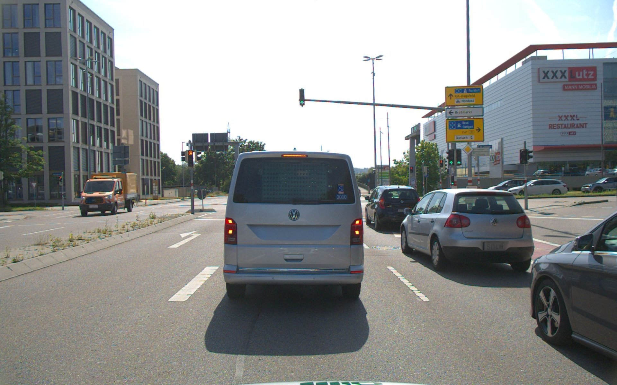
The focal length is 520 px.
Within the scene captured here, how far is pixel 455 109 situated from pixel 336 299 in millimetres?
22280

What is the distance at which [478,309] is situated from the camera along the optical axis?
6.60 meters

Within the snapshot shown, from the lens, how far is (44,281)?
8337 mm

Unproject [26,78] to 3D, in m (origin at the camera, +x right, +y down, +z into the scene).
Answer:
(-37.18, -13.73, 67.24)

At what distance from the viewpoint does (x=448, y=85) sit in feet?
90.8

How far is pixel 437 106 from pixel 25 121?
193ft

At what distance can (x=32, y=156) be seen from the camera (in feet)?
187

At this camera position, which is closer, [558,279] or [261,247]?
[558,279]

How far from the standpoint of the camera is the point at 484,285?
8.10 m

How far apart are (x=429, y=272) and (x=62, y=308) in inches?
233

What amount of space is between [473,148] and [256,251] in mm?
22840

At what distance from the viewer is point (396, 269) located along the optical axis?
31.6 ft

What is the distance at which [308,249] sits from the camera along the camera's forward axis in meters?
6.68

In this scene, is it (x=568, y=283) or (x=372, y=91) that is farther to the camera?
(x=372, y=91)

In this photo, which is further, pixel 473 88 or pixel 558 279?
pixel 473 88

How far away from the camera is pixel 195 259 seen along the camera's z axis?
35.4 ft

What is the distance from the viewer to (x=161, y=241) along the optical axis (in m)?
14.4

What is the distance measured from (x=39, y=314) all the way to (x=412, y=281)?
17.6ft

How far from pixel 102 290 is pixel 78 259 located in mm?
3765

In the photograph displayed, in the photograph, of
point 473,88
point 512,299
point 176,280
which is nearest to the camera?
point 512,299

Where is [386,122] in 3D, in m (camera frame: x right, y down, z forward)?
(10.56, -9.18, 75.00)

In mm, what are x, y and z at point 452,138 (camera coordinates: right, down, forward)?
(7291, -2566, 27292)

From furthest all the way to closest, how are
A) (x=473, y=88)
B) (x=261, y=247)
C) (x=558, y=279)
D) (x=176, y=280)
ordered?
1. (x=473, y=88)
2. (x=176, y=280)
3. (x=261, y=247)
4. (x=558, y=279)
